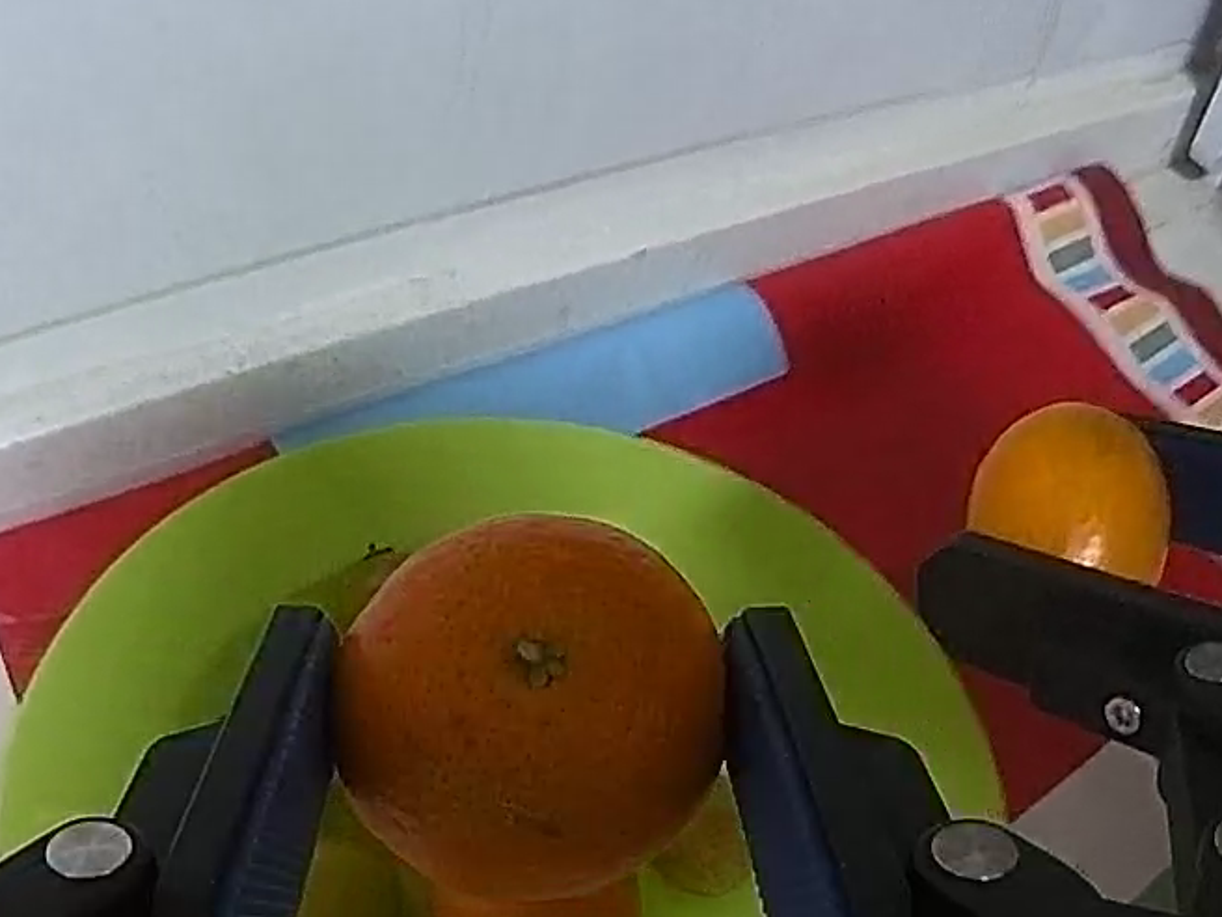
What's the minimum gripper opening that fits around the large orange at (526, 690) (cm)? 3.6 cm
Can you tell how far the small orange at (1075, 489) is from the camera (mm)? 140 mm
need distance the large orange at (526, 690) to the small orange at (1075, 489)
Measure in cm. 8.7 cm
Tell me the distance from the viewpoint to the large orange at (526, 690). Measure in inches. 3.7 in
